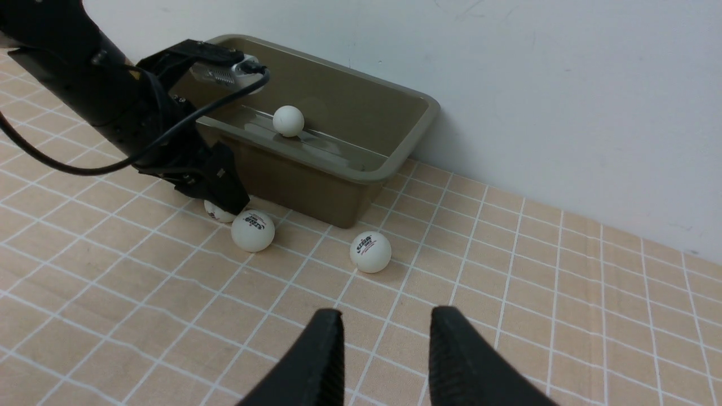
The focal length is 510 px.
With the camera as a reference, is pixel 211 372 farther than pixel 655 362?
No

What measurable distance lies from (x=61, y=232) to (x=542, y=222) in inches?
20.22

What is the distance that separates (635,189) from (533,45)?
210 mm

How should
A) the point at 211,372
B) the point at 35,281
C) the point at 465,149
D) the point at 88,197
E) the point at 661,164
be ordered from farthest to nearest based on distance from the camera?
the point at 465,149 > the point at 661,164 > the point at 88,197 > the point at 35,281 > the point at 211,372

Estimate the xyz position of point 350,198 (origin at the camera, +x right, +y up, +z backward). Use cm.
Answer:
(-2.2, 1.3, -50.0)

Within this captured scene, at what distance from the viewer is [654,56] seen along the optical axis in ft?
1.723

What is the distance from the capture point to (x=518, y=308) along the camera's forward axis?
0.495 metres

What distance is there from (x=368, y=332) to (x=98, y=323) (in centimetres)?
21.5

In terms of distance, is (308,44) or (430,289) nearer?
(430,289)

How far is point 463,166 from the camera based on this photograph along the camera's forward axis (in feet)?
2.214

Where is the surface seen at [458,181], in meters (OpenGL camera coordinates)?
(0.113, 0.040, -0.664)

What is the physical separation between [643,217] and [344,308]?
1.302 ft

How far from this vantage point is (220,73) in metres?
0.428

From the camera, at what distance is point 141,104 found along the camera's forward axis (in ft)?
1.263

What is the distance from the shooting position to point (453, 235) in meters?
0.569

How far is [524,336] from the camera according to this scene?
46.9cm

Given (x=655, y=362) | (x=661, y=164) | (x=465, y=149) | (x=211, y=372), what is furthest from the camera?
(x=465, y=149)

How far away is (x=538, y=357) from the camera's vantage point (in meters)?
0.452

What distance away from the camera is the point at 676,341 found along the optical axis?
0.497 metres

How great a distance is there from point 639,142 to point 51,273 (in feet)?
1.975

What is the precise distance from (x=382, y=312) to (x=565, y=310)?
0.610 ft

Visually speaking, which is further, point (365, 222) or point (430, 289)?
point (365, 222)

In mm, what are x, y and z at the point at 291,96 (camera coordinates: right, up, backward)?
(-107, 154, -683)
